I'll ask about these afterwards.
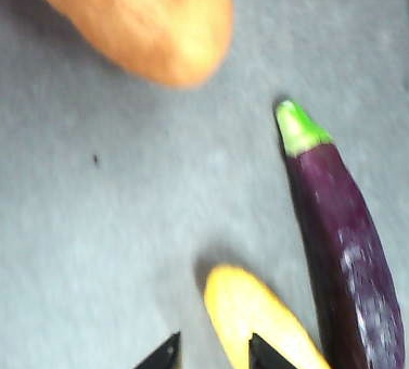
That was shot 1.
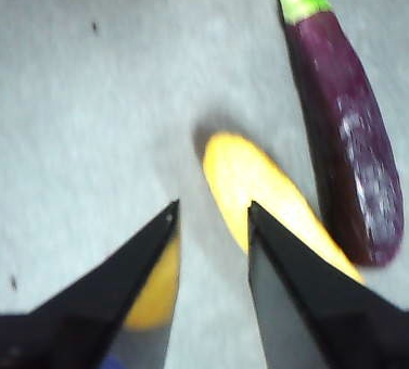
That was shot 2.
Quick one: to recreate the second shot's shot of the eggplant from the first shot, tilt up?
no
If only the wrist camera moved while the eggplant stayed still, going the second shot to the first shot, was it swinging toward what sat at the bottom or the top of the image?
the top
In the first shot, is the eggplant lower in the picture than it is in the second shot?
yes
